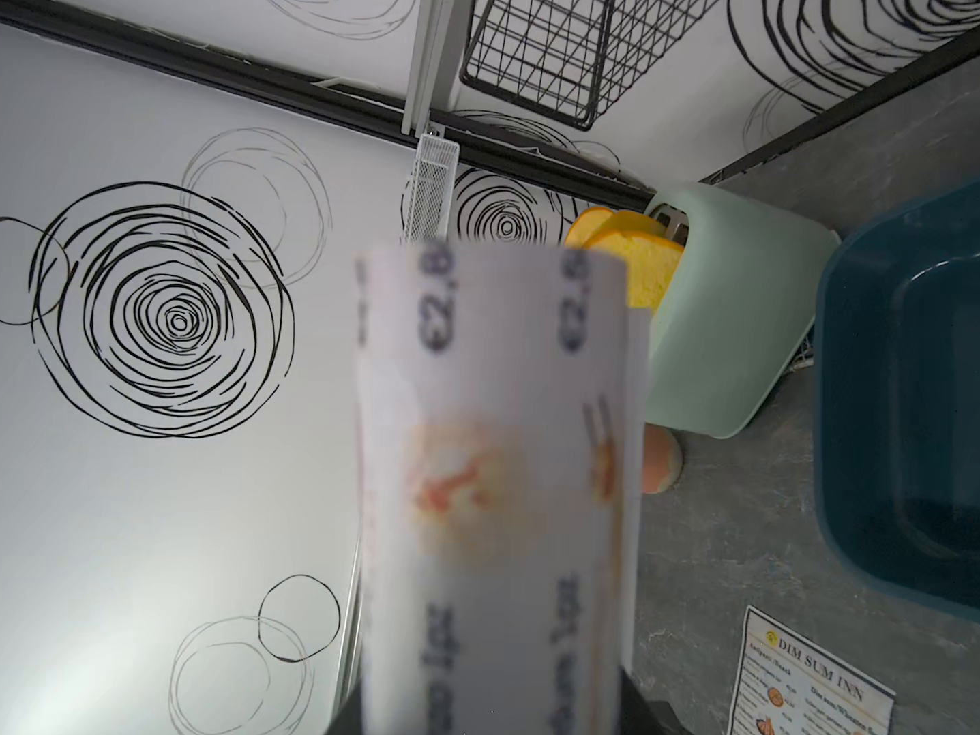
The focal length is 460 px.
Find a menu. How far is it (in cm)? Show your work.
Location: (811, 711)
Opposite edges: (733, 705), (888, 728)
Apparent span = sqrt((888 - 733)**2 + (728 - 705)**2) = 157 px
True span ~ 14.6 cm
Depth = focal length * true span / apparent span = 460 * 14.6 / 157 = 42.8 cm
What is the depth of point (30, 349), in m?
0.579
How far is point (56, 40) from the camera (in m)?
0.568
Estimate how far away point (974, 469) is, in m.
0.315
